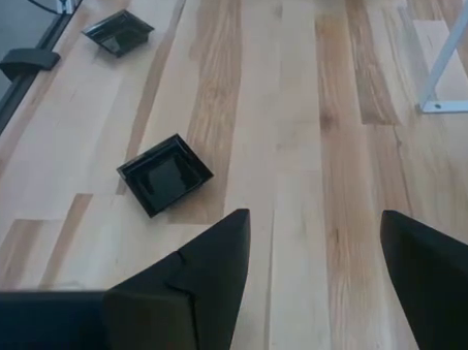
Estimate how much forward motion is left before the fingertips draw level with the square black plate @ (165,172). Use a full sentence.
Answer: Ignoring sideways offset, the square black plate @ (165,172) is ahead of the fingertips along the approach axis by 7.4 inches.
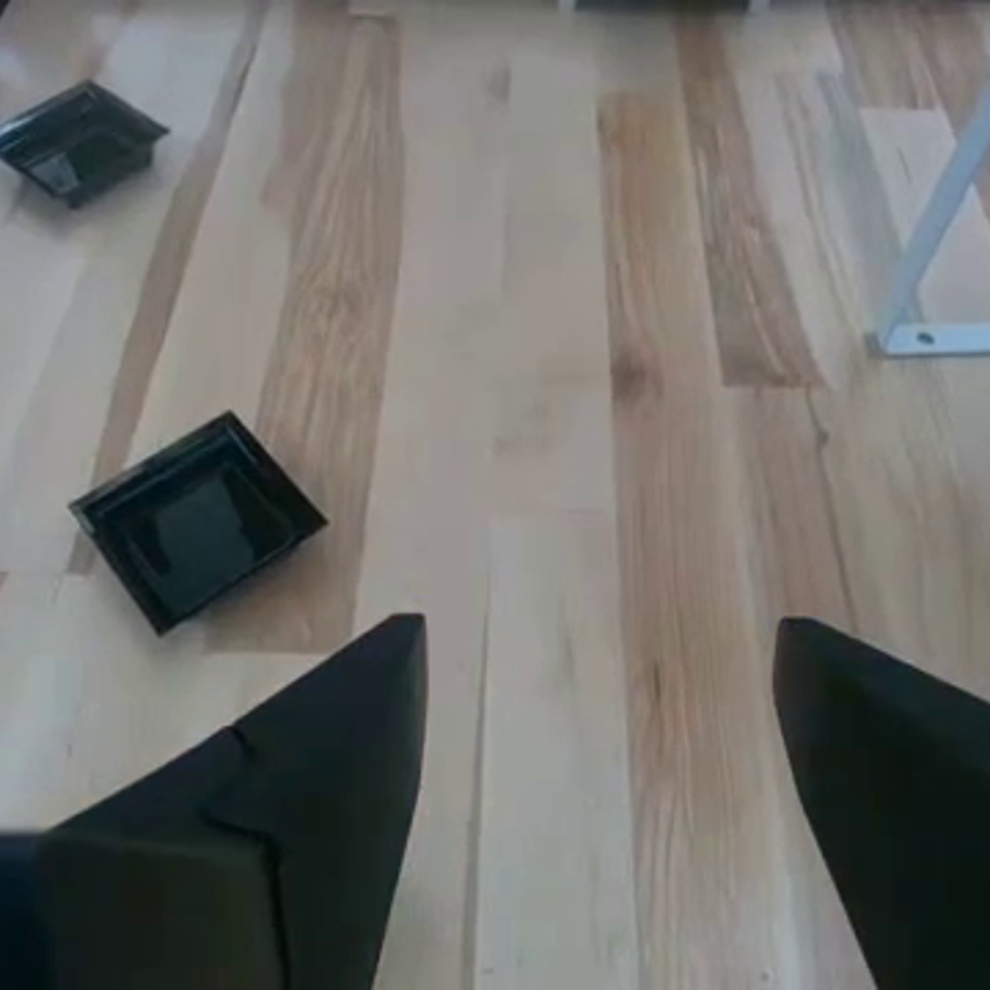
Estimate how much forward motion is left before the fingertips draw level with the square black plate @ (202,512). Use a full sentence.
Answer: Ignoring sideways offset, the square black plate @ (202,512) is ahead of the fingertips along the approach axis by 7.4 inches.
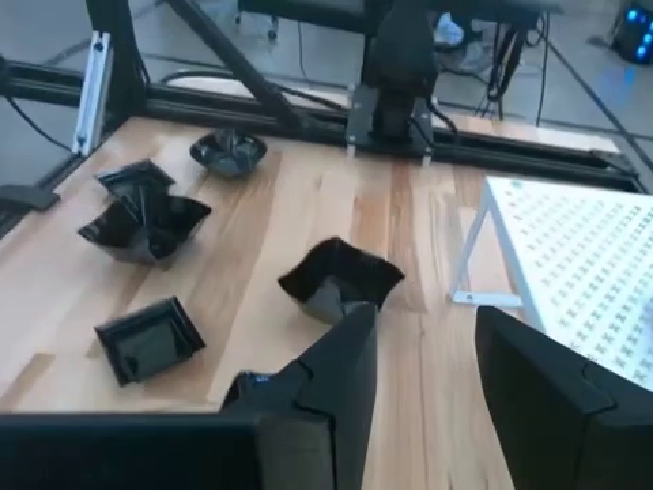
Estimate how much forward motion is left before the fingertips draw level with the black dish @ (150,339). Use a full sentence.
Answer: Ignoring sideways offset, the black dish @ (150,339) is ahead of the fingertips along the approach axis by 8.1 inches.
